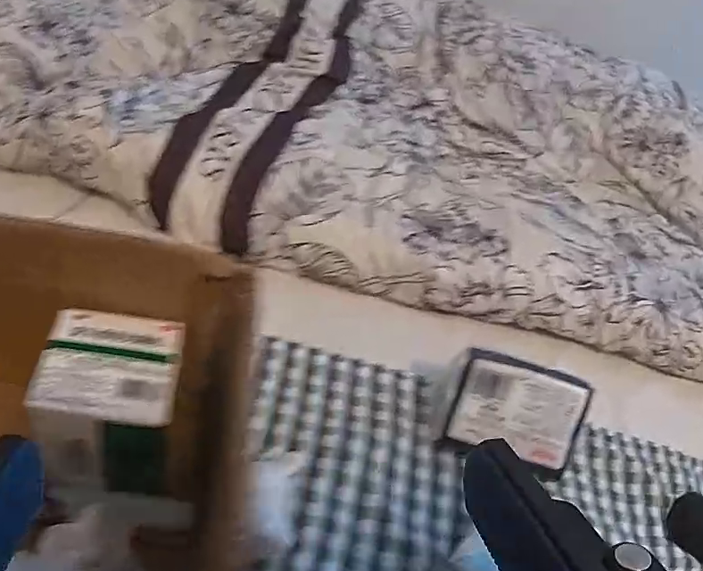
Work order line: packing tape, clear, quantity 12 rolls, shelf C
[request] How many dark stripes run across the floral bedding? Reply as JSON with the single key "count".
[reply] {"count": 2}
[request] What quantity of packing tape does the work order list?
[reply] 12 rolls
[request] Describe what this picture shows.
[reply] A gripper reaches over a checked cloth with a small labelled box on it, next to an open cardboard box holding another small box, with floral bedding behind.
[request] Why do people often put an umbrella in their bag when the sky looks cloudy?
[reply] They want to stay dry in case it rains.
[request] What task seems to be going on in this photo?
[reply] Small boxes seem to be being packed into or unpacked from a cardboard box.
[request] Which has the larger depth value, the surface at 158,252 or the dark-edged labelled box located at 515,406?
[reply] dark-edged labelled box located at 515,406
